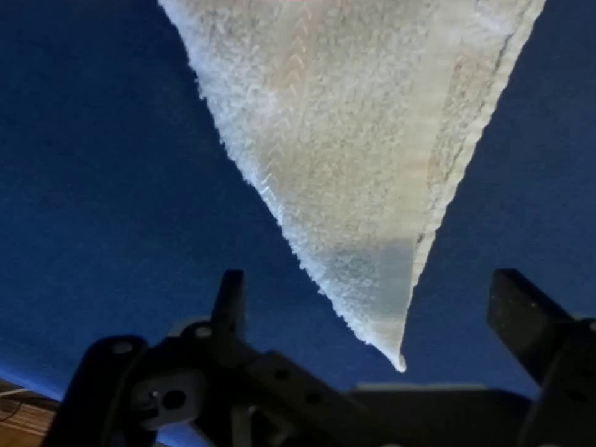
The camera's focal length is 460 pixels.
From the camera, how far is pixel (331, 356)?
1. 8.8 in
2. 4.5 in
1
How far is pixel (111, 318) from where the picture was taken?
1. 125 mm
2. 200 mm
2
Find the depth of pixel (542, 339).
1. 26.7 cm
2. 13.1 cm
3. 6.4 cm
2
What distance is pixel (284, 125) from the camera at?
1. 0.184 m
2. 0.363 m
1
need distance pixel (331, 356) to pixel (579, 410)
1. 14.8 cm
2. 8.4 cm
1
